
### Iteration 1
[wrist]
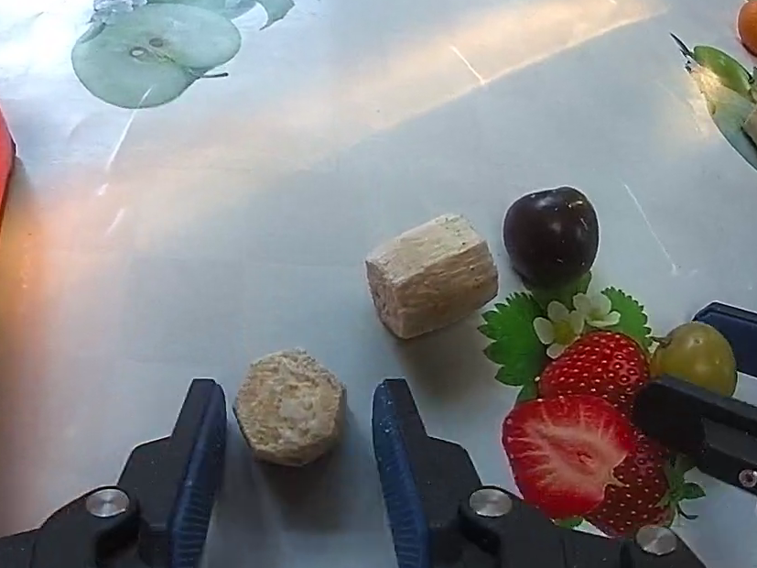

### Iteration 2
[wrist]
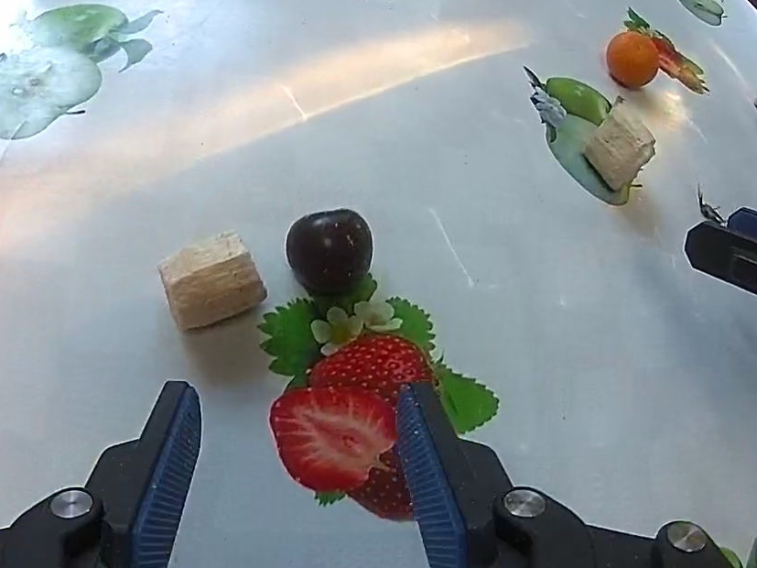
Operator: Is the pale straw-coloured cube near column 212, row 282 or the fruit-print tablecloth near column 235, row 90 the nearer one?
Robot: Should be the pale straw-coloured cube.

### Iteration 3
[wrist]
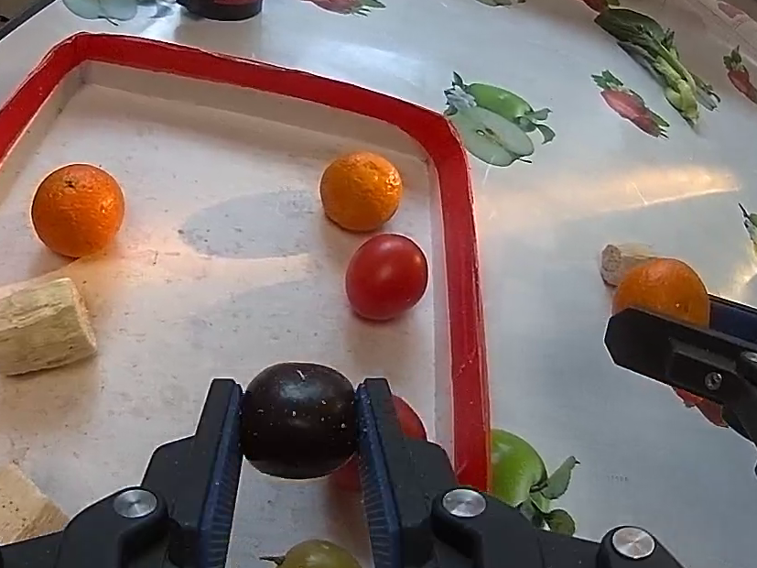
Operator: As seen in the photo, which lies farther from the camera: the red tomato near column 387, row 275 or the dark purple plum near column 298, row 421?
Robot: That's the red tomato.
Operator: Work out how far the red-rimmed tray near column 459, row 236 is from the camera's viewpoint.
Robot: Approximately 9.3 in.
